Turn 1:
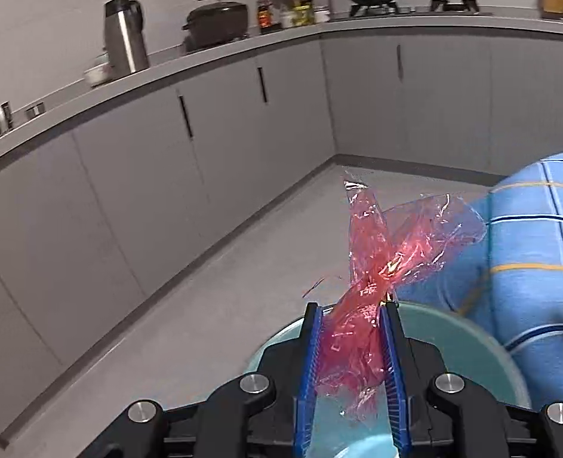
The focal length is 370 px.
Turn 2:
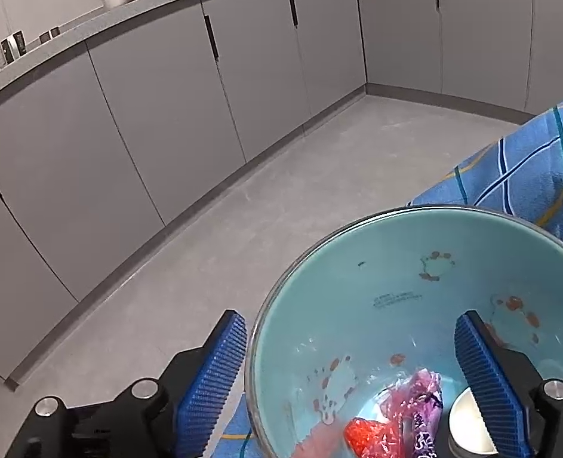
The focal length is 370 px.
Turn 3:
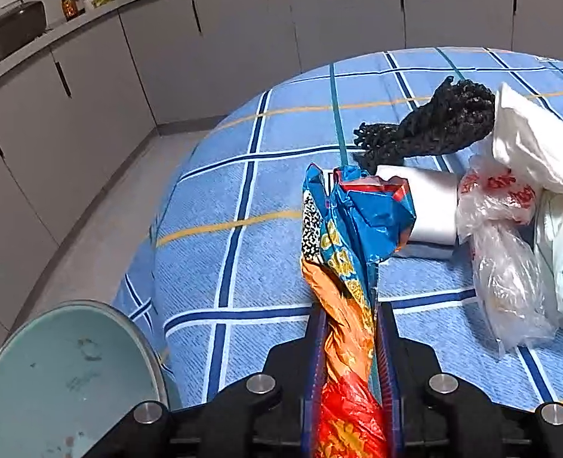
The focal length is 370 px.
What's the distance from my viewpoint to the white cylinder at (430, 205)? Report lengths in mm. Maybe 205 millimetres.
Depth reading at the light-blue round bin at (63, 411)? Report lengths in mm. Looks like 294 millimetres.
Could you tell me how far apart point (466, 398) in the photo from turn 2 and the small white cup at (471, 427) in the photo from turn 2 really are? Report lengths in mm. Close to 29 millimetres.
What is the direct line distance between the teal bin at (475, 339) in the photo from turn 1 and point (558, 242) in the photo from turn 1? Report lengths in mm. Close to 140 millimetres.
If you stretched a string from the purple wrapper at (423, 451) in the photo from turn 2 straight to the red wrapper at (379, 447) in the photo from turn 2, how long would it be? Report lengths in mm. roughly 39 millimetres
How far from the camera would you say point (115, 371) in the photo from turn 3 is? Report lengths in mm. Approximately 316 millimetres.
